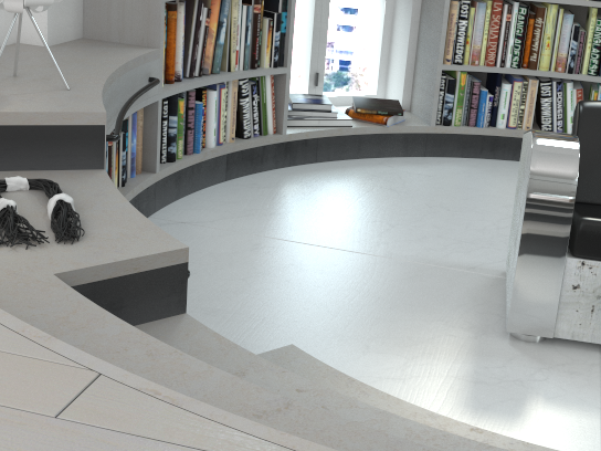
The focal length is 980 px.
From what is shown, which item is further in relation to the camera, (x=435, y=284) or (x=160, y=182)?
(x=160, y=182)

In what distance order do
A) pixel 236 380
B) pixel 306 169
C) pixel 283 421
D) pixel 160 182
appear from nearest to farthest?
pixel 283 421
pixel 236 380
pixel 160 182
pixel 306 169

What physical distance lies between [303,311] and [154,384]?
1933 millimetres

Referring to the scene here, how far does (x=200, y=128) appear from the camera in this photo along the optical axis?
4.36 meters

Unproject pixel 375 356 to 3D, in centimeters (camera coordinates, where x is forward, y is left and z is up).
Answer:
(304, -23, -40)

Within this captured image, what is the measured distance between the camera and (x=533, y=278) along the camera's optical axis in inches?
122

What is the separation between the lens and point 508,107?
532 centimetres

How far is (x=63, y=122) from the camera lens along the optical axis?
282 cm

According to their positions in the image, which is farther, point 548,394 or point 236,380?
point 548,394

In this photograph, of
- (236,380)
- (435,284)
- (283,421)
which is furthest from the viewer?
(435,284)

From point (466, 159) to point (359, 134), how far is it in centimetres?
64

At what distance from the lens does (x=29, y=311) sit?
1978 millimetres

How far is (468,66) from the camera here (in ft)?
16.9

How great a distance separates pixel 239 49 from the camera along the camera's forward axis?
4.52m

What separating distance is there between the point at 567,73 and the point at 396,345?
2641 millimetres

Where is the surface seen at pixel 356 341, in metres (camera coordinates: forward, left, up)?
(3.13, -0.18, -0.37)

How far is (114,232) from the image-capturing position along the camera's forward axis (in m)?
2.42

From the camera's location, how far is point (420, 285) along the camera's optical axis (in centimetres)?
359

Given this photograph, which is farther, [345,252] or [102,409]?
[345,252]

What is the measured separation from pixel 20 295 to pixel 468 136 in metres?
3.64

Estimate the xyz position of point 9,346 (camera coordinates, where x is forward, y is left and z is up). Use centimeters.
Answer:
(147, 43, -18)

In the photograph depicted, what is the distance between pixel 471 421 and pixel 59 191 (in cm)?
127

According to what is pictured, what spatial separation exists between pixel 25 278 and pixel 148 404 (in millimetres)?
886
